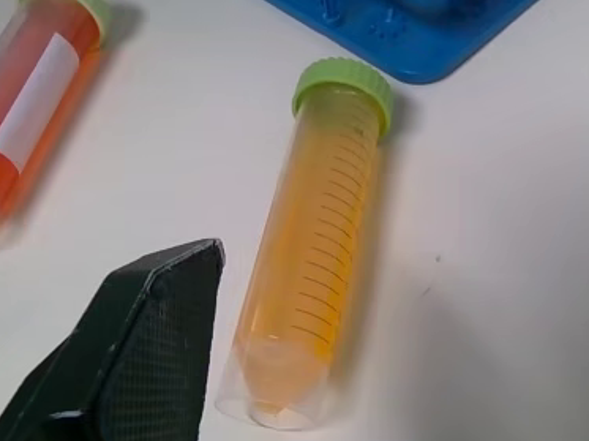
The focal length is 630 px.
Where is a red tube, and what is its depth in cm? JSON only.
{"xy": [8, 111], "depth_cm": 21.6}
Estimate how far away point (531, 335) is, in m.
0.177
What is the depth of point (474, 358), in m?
0.175
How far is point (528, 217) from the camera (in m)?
0.198
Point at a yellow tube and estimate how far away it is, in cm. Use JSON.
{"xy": [311, 248], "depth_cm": 17.3}
